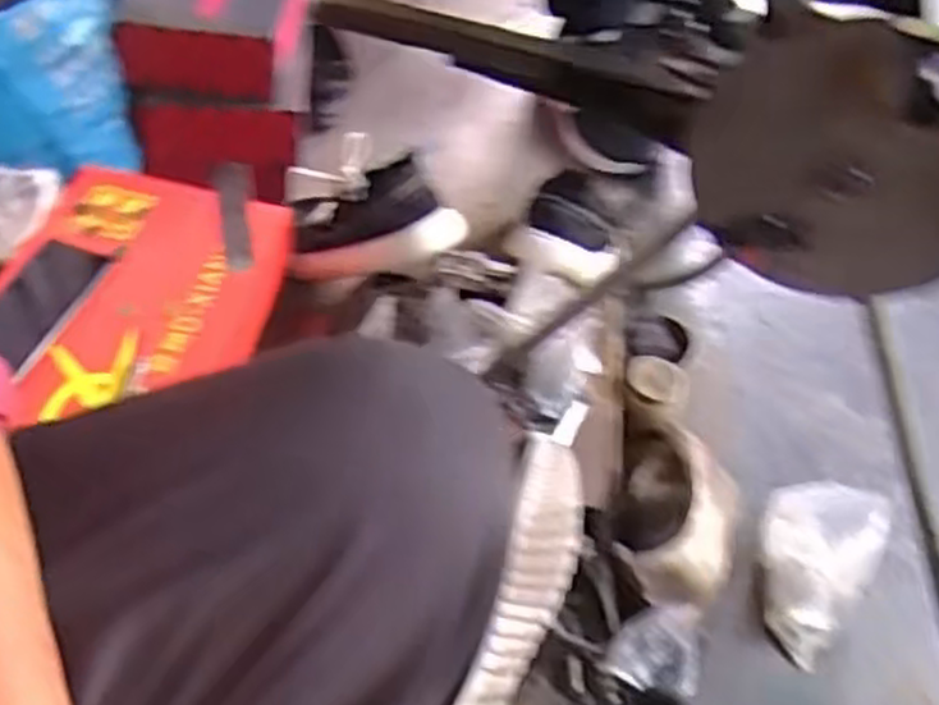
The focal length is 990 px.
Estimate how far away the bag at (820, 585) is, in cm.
79.1
